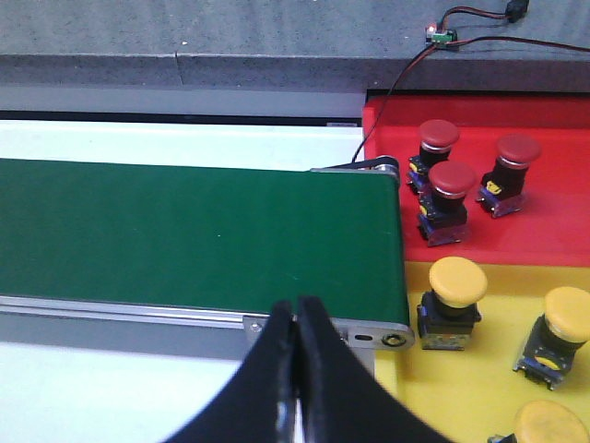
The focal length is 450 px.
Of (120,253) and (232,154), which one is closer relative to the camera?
(120,253)

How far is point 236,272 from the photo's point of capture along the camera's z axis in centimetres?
32.9

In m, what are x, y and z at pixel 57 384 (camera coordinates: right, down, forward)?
(-0.178, 0.132, 0.349)

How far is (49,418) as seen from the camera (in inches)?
13.02

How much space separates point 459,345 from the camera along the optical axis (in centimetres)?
34.3

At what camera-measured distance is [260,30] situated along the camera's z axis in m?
0.548

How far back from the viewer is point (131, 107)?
58.4 centimetres

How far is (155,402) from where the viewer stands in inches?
13.21

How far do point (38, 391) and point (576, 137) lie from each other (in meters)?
0.594

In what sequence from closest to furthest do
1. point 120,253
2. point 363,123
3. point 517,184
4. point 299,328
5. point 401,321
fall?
point 299,328
point 401,321
point 120,253
point 517,184
point 363,123

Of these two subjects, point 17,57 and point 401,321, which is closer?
point 401,321

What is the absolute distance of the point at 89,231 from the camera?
0.362 metres

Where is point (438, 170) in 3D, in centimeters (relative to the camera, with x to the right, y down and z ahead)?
(12.4, -3.5, 38.7)

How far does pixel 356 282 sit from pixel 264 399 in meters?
0.253

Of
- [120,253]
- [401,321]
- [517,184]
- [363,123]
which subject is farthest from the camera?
[363,123]

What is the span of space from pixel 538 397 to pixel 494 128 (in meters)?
0.327

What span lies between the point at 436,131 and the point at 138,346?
1.051 feet

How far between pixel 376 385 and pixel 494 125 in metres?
0.538

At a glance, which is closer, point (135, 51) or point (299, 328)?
point (299, 328)

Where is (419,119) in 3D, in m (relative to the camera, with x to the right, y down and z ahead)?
(0.154, -0.110, 0.549)

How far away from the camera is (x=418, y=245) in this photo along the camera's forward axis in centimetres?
42.4

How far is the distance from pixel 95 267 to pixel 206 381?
4.67 inches

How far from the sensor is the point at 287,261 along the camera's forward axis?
0.335 metres
